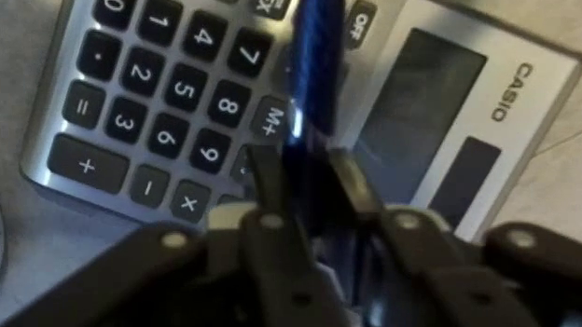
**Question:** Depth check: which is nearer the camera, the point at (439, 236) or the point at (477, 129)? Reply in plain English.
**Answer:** The point at (439, 236) is the nearer one.

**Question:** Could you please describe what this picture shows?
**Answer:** A dark gripper is holding a shiny blue object over a silver Casio calculator with dark keys, which lies on a pale surface.

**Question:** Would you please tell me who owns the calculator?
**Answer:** I'm sorry, but I can't tell from the photo who owns the calculator.

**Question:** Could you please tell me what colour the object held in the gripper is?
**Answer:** The object in the gripper is dark blue.

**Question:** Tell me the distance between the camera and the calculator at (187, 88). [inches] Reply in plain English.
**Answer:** It's about 8.0 inches away.

